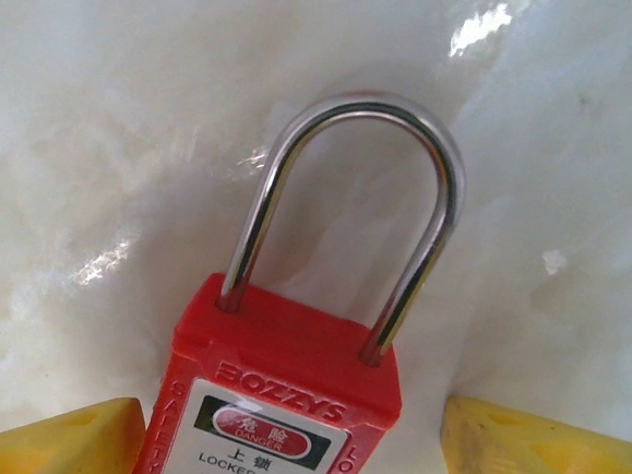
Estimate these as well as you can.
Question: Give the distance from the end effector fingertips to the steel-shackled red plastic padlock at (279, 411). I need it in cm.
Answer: Approx. 2.3 cm

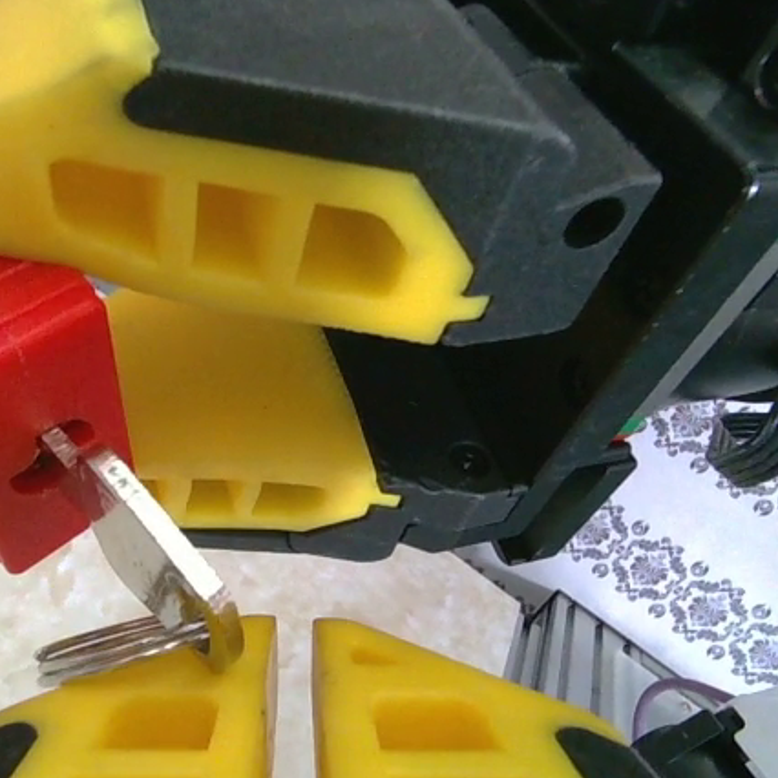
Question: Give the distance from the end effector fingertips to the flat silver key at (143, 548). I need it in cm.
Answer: Approx. 3.3 cm

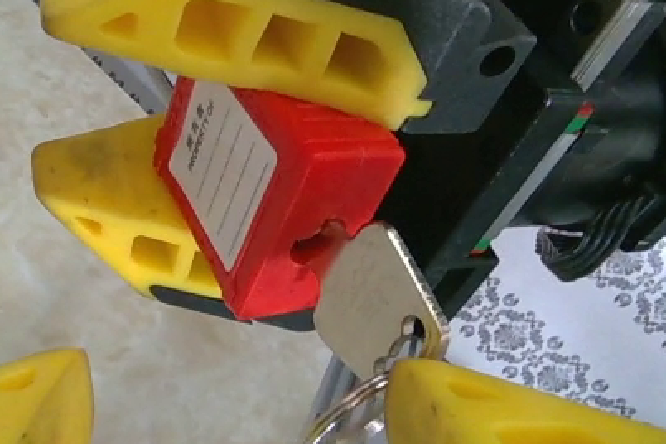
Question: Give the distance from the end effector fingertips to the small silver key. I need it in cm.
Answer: Approx. 2.4 cm

